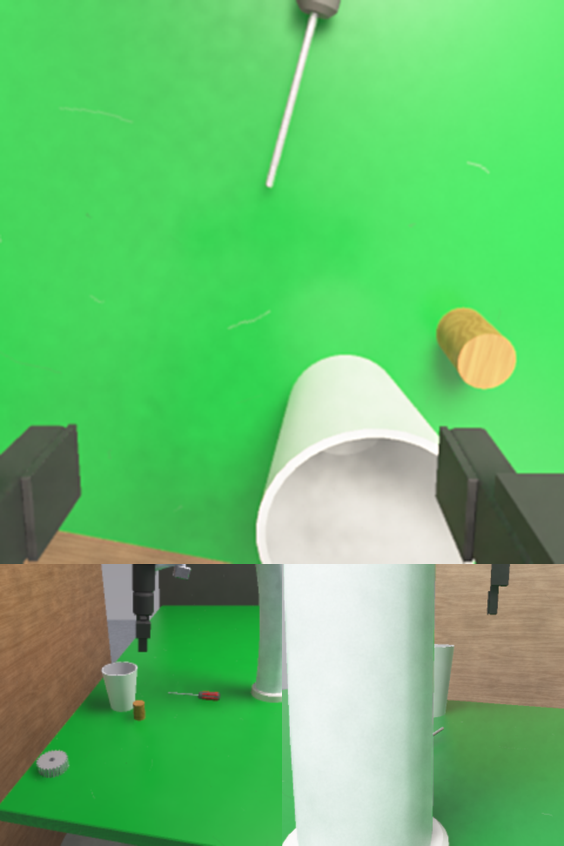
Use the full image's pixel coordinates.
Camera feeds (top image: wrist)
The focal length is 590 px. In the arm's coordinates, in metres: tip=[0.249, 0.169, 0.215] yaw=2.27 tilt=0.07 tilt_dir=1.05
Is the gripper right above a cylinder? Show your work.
Cylinder: pixel (475, 349)
Going straight down, the gripper lands at: (270, 305)
Gap right in the picture ≈ 0.093 m
Gap up in the picture ≈ -0.009 m
Picture right, in the arm's axes = (cos(yaw), sin(yaw)) = (cos(2.27), sin(2.27)) = (-0.644, 0.765)
Picture up, in the arm's axes = (-sin(yaw), cos(yaw)) = (-0.765, -0.644)
Move = gap right × picture right + gap up × picture up = 0.093 × (-0.644, 0.765) + (-0.009) × (-0.765, -0.644) = (-0.053, 0.077) m
New position = tip + move = (0.249, 0.169) + (-0.053, 0.077) = (0.196, 0.246) m
Distance to move = √((-0.053)² + 0.077²) = 0.093 m
Lined up (within 0.02 m)? 0.093 ≥ 0.02, so no
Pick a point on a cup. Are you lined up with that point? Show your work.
Cup: pixel (353, 478)
Going straight down, the gripper lands at: (270, 305)
Gap right in the picture ≈ 0.041 m
Gap up in the picture ≈ -0.086 m
Picture right, in the arm's axes = (cos(yaw), sin(yaw)) = (cos(2.27), sin(2.27)) = (-0.644, 0.765)
Picture up, in the arm's axes = (-sin(yaw), cos(yaw)) = (-0.765, -0.644)
Move = gap right × picture right + gap up × picture up = 0.041 × (-0.644, 0.765) + (-0.086) × (-0.765, -0.644) = (0.039, 0.087) m
New position = tip + move = (0.249, 0.169) + (0.039, 0.087) = (0.288, 0.256) m
Distance to move = √(0.039² + 0.087²) = 0.095 m
Lined up (within 0.02 m)? 0.095 ≥ 0.02, so no
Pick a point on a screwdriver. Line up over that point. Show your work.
Screwdriver: pixel (314, 14)
Going straight down, the gripper lands at: (270, 305)
Gap right in the picture ≈ 0.020 m
Gap up in the picture ≈ 0.136 m
Picture right, in the arm's axes = (cos(yaw), sin(yaw)) = (cos(2.27), sin(2.27)) = (-0.644, 0.765)
Picture up, in the arm's axes = (-sin(yaw), cos(yaw)) = (-0.765, -0.644)
Move = gap right × picture right + gap up × picture up = 0.020 × (-0.644, 0.765) + 0.136 × (-0.765, -0.644) = (-0.117, -0.072) m
New position = tip + move = (0.249, 0.169) + (-0.117, -0.072) = (0.132, 0.097) m
Distance to move = √((-0.117)² + (-0.072)²) = 0.137 m
Lined up to begin with (within 0.02 m)? 0.137 ≥ 0.02, so no
